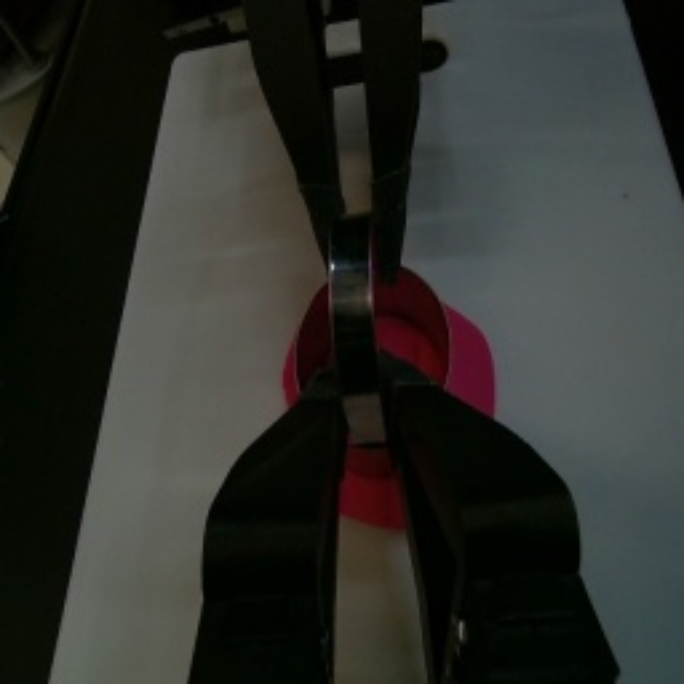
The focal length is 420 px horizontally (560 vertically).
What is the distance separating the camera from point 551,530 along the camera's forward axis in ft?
0.23

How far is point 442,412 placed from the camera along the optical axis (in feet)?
0.34

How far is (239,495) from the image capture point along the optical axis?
7.8 cm

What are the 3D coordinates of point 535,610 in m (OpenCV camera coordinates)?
(0.032, 0.033, 0.067)

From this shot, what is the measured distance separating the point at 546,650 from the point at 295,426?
62mm

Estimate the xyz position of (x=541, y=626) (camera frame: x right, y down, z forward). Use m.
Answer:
(0.032, 0.034, 0.066)

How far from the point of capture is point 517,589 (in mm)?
70

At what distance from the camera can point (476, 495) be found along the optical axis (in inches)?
2.93

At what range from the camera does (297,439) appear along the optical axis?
0.10m

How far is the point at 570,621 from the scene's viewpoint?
6.6cm

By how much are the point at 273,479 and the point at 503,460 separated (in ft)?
0.15

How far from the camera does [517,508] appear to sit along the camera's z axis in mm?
72

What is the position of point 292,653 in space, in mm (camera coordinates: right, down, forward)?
(-7, 36, 65)

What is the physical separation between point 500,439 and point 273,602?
53 millimetres

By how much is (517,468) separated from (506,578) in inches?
0.63

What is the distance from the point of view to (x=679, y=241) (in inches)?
7.66
